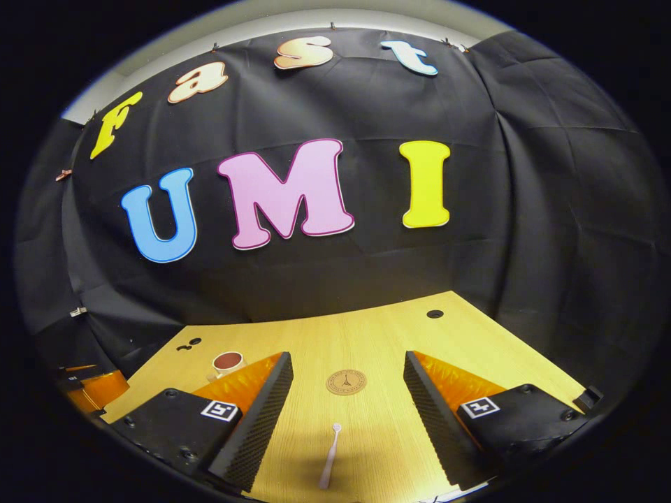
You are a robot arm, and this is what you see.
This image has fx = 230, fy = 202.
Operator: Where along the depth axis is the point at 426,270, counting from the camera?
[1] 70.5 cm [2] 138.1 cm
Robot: 1
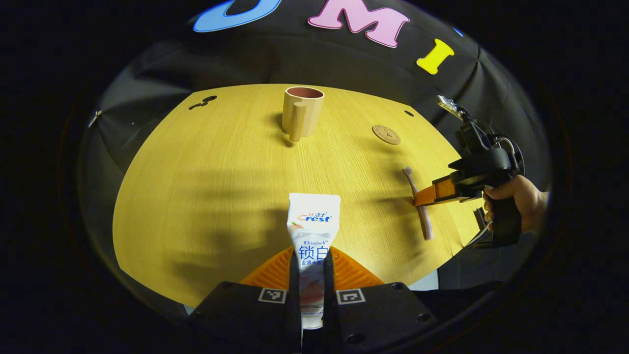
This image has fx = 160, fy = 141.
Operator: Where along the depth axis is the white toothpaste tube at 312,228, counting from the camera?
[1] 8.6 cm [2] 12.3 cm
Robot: 2
